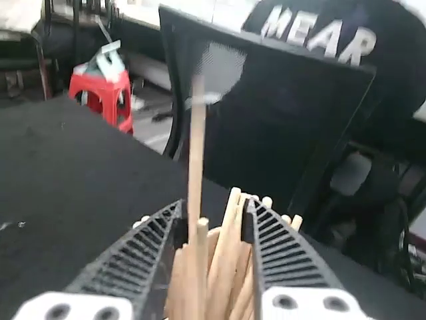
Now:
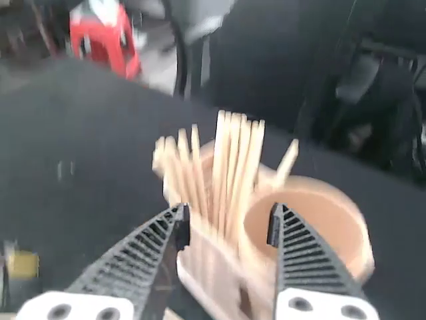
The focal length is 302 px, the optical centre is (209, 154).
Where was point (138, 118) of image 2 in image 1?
[117, 176]
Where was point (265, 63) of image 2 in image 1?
[264, 145]
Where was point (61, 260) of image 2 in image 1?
out of view
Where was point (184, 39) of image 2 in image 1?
[183, 106]
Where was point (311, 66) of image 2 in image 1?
[311, 157]
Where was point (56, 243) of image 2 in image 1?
out of view
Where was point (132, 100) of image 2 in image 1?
[115, 155]
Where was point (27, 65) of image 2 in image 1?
[16, 103]
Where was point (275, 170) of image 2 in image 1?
hidden
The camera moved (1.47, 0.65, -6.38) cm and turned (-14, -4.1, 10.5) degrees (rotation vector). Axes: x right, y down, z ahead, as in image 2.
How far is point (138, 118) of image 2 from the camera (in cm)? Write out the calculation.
In image 1: (117, 176)
Lens distortion: small
Corrected for the turn = (117, 176) rotated by (14, 4.1, -10.5) degrees = (138, 117)
Disparity in y = 117 − 118 = -1 px, too small to triangulate
Estimated depth ≈ 50.1 cm
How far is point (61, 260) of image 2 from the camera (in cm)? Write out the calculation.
In image 1: out of view, so can't triangulate
Estimated depth ≈ 34.3 cm
